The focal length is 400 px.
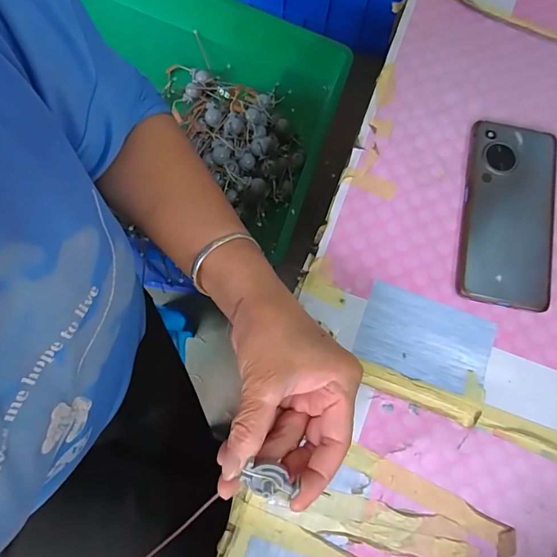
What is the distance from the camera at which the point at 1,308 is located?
0.212 m

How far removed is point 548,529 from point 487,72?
39.3cm

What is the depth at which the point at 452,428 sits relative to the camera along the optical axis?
0.306 meters

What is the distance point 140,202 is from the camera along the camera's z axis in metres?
0.325

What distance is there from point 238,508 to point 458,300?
0.239m

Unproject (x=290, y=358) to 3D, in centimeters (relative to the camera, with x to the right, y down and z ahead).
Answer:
(0.8, 5.1, 25.7)

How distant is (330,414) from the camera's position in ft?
0.831

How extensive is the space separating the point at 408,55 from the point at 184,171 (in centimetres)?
24.5

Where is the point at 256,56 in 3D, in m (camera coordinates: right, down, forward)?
(-0.035, -0.367, 0.672)

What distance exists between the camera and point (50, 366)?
0.256 m

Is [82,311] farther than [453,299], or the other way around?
[453,299]

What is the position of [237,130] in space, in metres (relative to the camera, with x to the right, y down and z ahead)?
(-0.060, -0.217, 0.593)

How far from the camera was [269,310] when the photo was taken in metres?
0.267

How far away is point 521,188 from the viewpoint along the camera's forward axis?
0.347m

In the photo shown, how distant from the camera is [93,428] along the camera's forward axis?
0.347 metres

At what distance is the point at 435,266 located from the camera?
1.116 ft

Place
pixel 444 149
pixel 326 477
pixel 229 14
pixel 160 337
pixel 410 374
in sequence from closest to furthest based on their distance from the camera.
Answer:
pixel 326 477 < pixel 410 374 < pixel 444 149 < pixel 160 337 < pixel 229 14

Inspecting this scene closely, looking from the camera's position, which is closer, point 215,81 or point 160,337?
point 160,337

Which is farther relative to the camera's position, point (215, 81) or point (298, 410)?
point (215, 81)

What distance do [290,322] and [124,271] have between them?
0.439 feet

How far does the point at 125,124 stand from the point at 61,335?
172 mm

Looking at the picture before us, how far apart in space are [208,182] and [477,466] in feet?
1.014

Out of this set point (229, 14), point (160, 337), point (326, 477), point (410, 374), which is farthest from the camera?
point (229, 14)
